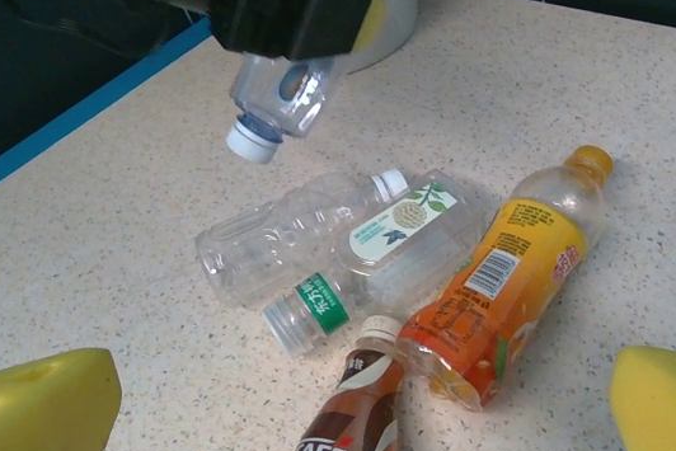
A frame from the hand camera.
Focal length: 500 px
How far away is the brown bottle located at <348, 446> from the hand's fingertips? 18.4 cm
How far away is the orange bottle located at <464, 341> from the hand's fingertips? 18.7 cm
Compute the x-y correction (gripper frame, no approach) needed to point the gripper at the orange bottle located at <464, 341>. 5.6 cm right, then 11.8 cm down
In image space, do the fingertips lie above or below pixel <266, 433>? above
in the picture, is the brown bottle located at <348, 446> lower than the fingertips yes
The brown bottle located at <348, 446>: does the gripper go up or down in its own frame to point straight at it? down
